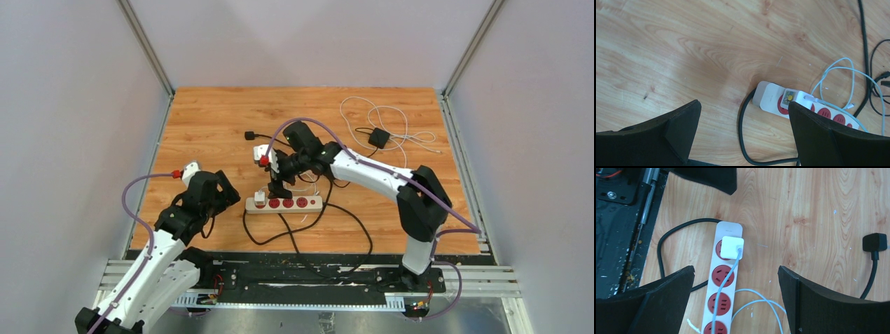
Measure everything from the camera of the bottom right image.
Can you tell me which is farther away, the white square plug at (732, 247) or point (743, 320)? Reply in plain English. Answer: The more distant is point (743, 320).
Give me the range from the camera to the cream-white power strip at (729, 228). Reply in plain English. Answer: Looks like 25.8 cm.
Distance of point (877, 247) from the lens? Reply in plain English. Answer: About 28.0 cm from the camera.
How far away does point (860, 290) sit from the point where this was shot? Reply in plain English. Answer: Roughly 29.6 cm.
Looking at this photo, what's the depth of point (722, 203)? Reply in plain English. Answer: Roughly 30.1 cm from the viewpoint.
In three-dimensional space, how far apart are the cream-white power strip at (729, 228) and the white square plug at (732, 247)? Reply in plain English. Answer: 5.1 cm
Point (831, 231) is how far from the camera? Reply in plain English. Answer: 30.9 cm, roughly.
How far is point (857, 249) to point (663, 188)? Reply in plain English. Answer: Roughly 42.7 cm.
